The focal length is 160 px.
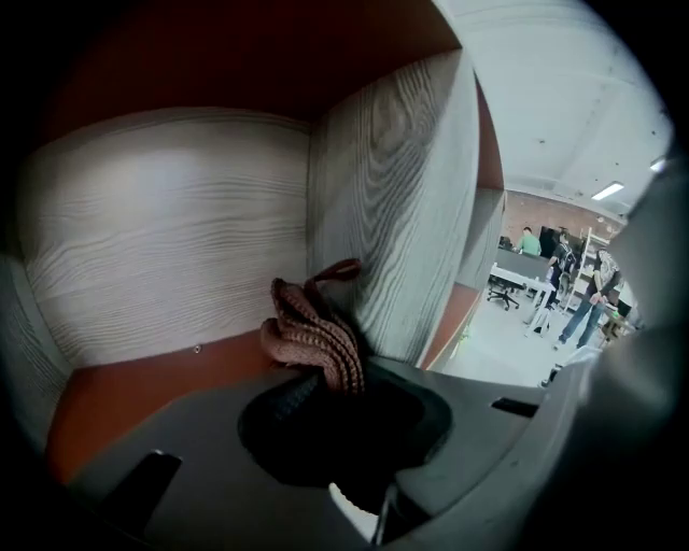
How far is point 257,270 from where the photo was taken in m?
0.140

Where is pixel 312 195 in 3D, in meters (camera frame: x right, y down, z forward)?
(-0.029, -0.073, 0.139)

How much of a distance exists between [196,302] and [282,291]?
0.091 m

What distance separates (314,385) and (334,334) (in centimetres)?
3.0

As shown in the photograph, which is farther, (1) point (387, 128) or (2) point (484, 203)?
(2) point (484, 203)

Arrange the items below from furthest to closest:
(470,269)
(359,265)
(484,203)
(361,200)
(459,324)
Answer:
(470,269) → (484,203) → (459,324) → (359,265) → (361,200)

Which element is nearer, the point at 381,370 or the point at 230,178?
the point at 381,370

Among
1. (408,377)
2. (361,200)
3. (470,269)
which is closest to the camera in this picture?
(408,377)

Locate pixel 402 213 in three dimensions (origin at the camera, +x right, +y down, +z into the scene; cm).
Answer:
(2.9, -3.1, 7.7)

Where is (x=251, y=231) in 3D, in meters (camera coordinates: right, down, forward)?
(-0.080, -0.037, 0.126)

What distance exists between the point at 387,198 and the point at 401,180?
0.48 inches

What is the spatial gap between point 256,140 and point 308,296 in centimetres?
13.3

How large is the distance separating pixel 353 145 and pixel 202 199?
0.116 metres

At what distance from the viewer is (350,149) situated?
0.304 ft

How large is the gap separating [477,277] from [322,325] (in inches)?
13.81

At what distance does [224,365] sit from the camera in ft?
0.353

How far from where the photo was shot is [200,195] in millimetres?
91

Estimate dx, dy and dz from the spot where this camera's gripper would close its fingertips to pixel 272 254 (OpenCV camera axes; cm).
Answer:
(-7.5, -7.2, 3.5)

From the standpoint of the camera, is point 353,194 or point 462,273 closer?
point 353,194

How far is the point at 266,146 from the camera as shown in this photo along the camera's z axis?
10.7 centimetres

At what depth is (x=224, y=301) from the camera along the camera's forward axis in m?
0.127

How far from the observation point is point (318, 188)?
0.131 meters

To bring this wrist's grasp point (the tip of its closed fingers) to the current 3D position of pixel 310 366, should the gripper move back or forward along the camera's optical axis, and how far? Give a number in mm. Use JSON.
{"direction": "back", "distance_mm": 29}

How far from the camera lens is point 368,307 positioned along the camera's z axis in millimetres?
112

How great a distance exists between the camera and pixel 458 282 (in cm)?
31.7

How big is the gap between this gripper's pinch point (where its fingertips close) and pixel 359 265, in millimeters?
61

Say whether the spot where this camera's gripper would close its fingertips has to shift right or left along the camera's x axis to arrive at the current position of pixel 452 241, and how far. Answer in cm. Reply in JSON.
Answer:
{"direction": "right", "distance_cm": 3.9}
